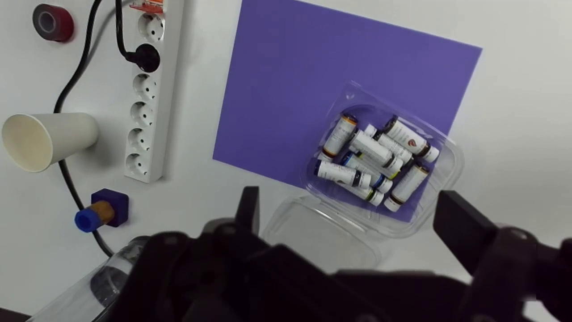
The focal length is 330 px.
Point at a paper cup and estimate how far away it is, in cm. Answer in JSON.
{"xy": [73, 134], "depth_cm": 51.2}
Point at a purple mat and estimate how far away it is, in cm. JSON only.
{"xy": [277, 89], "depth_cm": 48.7}
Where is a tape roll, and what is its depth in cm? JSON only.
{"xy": [62, 25], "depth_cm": 50.1}
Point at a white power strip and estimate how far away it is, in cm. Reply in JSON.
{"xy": [168, 98], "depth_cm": 51.4}
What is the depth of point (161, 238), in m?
0.105
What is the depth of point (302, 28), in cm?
45.6
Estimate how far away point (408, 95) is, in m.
0.453
